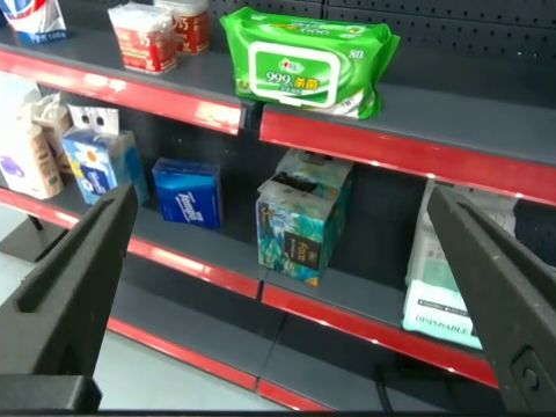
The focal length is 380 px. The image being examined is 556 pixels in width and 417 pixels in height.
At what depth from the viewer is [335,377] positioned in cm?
99.0

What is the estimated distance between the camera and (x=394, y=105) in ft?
1.713

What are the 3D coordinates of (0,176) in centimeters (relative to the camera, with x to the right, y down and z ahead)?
(-73.2, -8.4, 96.8)

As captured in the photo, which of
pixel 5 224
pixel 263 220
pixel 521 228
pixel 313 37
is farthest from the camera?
pixel 5 224

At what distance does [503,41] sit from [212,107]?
1.552 feet

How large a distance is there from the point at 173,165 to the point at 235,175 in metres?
0.216

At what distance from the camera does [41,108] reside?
34.08 inches

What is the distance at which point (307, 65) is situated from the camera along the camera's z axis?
0.456 m

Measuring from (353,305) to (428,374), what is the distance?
17.25 inches

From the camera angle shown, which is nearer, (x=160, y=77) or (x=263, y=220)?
(x=160, y=77)

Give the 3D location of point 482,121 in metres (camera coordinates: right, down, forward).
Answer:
(0.256, -0.110, 0.497)

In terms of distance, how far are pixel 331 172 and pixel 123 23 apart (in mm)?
430

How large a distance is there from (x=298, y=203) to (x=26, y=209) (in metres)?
0.711

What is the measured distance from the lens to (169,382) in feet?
3.472

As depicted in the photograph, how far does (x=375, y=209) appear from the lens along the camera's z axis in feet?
3.023

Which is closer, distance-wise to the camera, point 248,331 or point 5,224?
point 248,331

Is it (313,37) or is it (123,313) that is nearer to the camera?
(313,37)

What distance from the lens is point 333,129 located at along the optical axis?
0.490m

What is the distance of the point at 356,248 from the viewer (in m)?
0.854

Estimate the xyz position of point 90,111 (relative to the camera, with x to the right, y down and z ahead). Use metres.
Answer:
(-0.391, -0.202, 0.781)

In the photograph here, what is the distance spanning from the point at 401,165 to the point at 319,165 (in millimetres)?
292

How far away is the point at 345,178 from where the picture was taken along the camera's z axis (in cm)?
74.0

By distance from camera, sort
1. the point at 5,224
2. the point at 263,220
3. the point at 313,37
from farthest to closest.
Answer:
the point at 5,224 → the point at 263,220 → the point at 313,37
